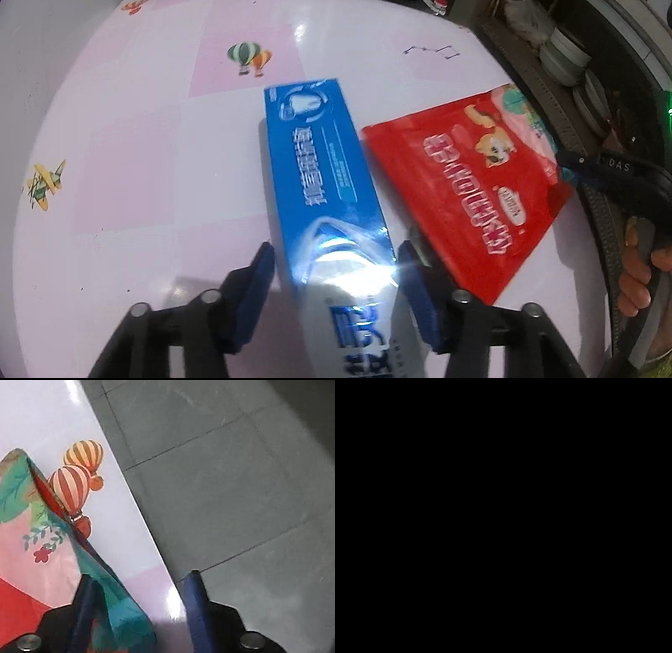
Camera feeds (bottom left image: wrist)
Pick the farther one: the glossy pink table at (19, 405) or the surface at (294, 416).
The surface at (294, 416)

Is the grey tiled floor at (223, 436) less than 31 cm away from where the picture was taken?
No

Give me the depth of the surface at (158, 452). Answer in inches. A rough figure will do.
29 in

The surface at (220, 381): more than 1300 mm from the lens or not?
No

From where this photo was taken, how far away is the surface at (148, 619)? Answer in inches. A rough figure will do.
4 in

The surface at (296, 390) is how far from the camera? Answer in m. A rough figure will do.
0.73 m

